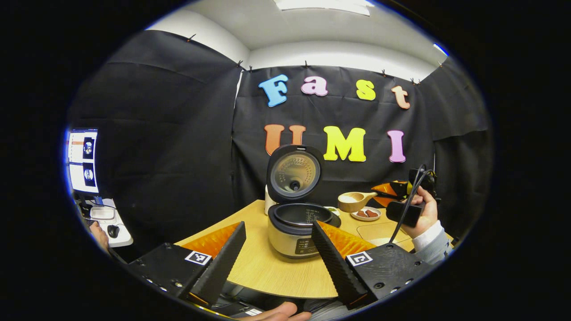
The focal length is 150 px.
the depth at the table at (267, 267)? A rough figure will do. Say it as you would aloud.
Three hundred one millimetres.
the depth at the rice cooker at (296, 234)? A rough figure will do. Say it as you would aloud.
Three hundred thirty-two millimetres.
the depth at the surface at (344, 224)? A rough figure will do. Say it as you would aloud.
Six hundred twenty-eight millimetres.
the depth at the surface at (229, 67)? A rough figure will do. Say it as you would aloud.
Nine hundred twenty-nine millimetres.
